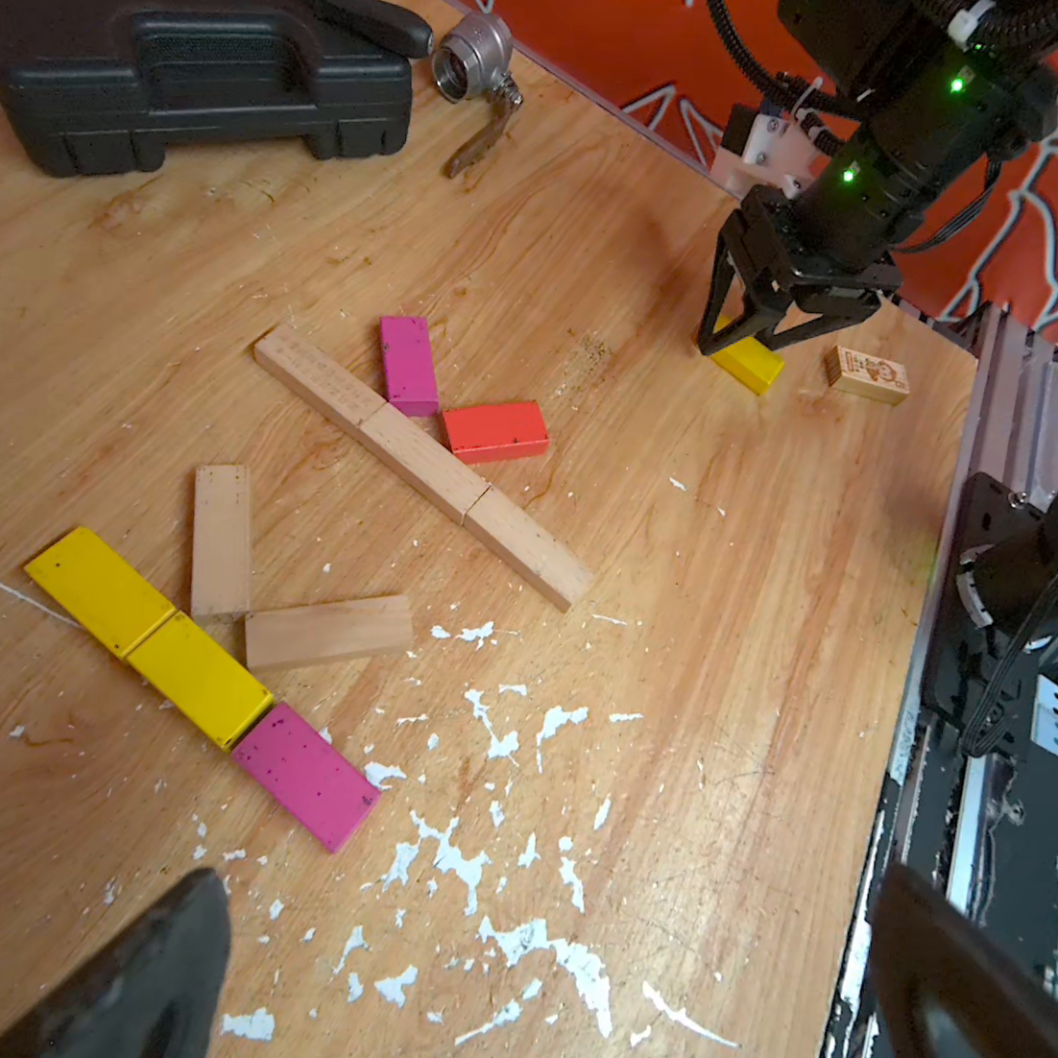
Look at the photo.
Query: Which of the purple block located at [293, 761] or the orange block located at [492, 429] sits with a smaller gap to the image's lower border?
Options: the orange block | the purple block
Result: the purple block
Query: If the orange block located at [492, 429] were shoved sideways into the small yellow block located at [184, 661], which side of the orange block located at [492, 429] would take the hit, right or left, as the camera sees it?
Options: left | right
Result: left
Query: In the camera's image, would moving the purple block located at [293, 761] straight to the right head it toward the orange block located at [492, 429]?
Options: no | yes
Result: yes
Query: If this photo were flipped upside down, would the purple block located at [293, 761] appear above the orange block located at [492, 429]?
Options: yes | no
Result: yes
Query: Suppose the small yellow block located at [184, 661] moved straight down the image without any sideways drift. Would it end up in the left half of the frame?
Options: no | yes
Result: yes
